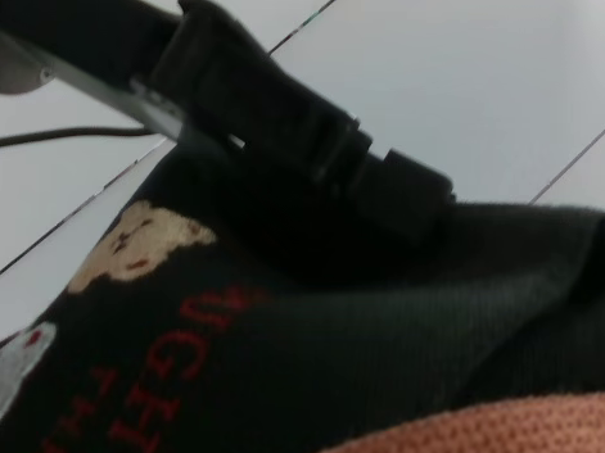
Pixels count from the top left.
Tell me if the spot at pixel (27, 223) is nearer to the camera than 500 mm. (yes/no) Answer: No.
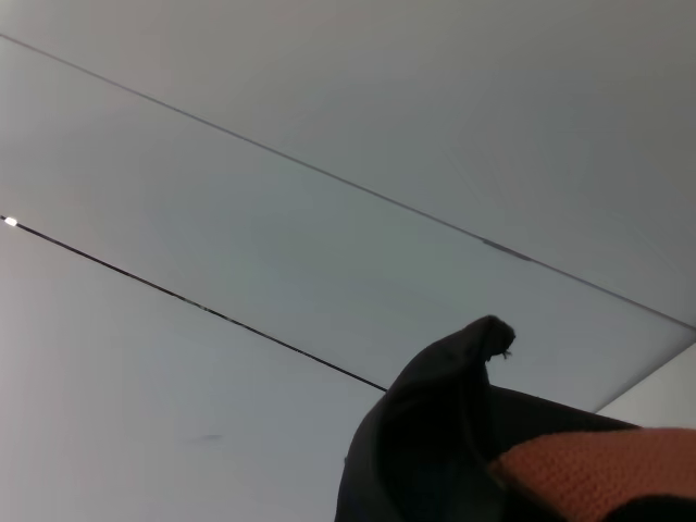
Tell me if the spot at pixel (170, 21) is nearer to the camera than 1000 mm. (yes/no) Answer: Yes.
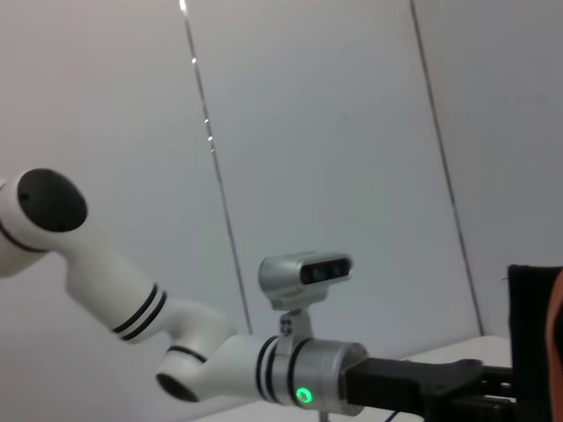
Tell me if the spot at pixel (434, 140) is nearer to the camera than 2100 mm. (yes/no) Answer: Yes.
